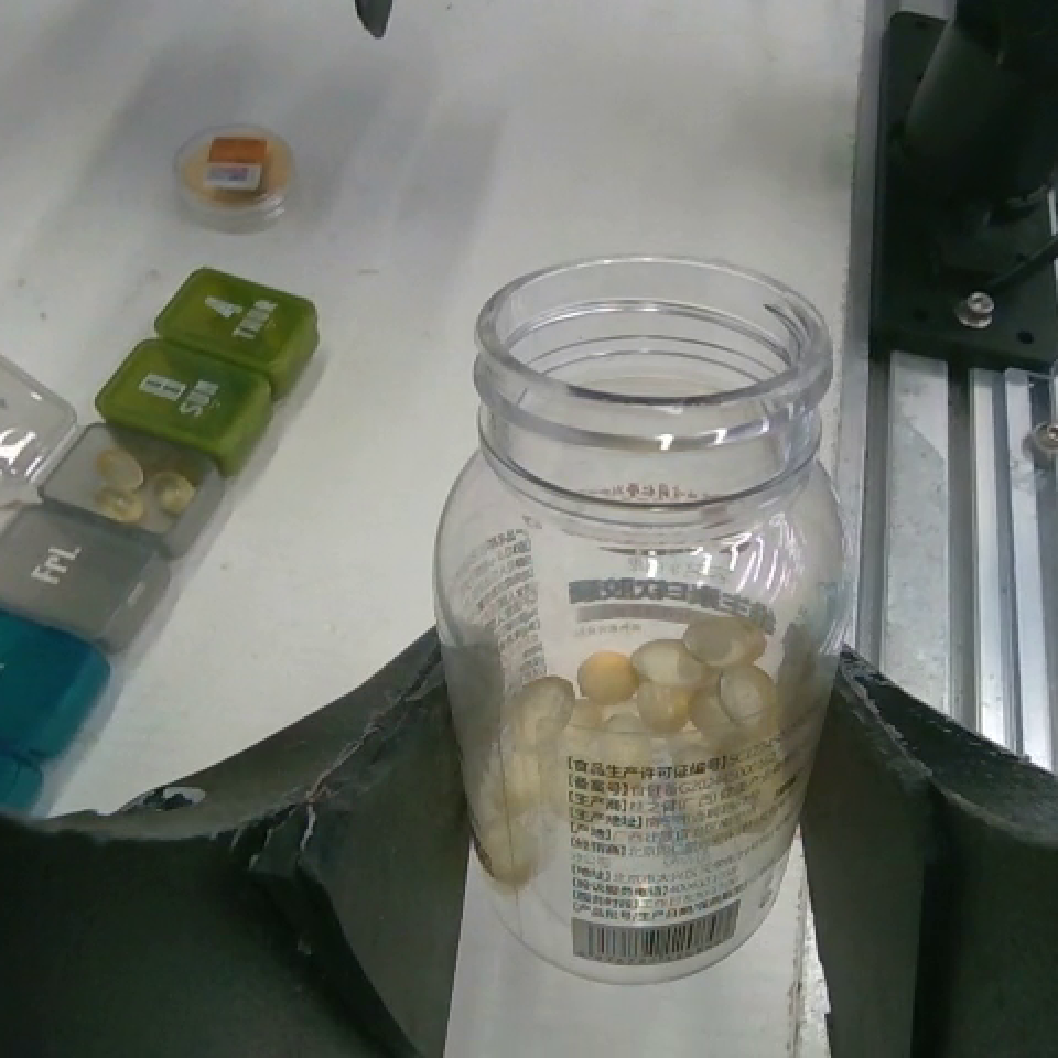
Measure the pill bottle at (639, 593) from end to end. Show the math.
Real size ~ 9.6 cm
Edges: (639, 258), (639, 981)
Apparent size = 981 - 258 = 723 px
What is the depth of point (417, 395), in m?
0.28
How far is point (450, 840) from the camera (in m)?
0.12
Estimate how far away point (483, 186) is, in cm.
32.3
